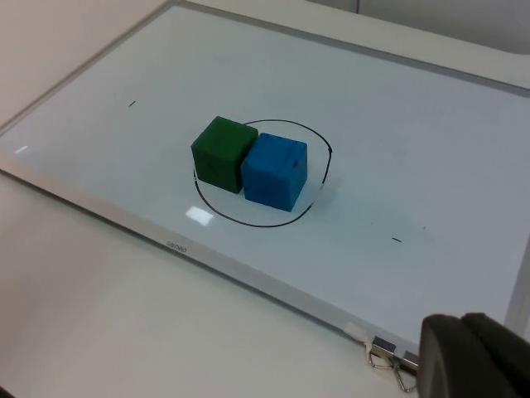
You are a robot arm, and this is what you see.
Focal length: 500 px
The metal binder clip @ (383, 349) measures 2.1 cm across.
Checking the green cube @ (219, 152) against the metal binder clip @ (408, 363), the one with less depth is the metal binder clip.
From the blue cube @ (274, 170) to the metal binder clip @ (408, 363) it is 20.1 cm.
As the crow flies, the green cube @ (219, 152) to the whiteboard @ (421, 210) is 20.5 cm.
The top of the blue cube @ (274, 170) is 5.7 cm above the tabletop.
